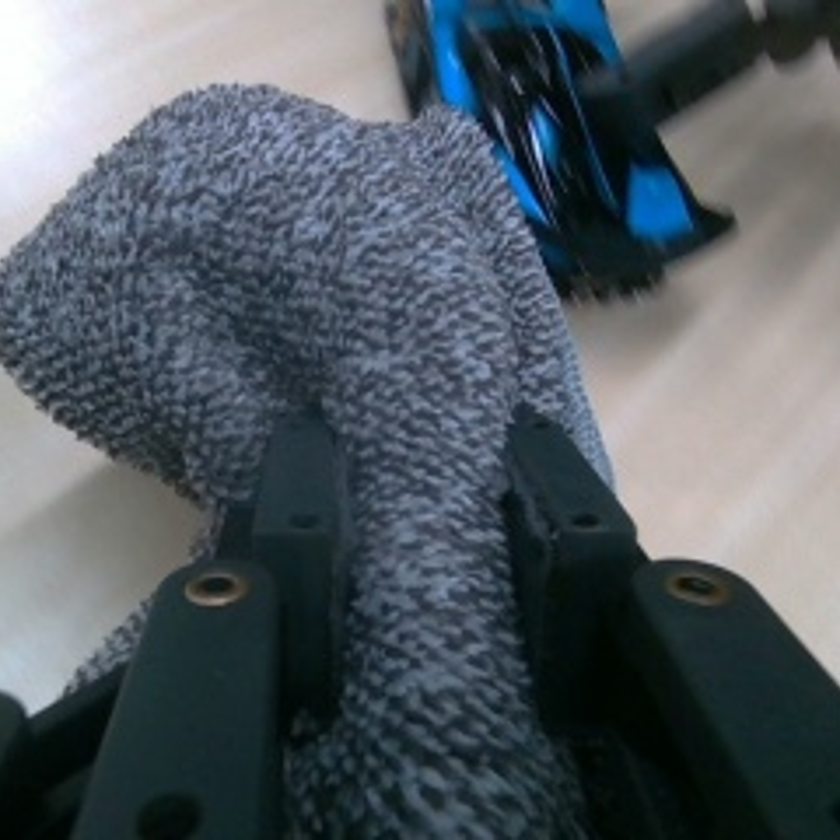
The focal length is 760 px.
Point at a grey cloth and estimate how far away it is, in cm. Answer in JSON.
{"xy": [281, 264], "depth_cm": 8.7}
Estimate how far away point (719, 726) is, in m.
0.05
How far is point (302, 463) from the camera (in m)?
0.08
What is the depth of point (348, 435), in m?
0.08
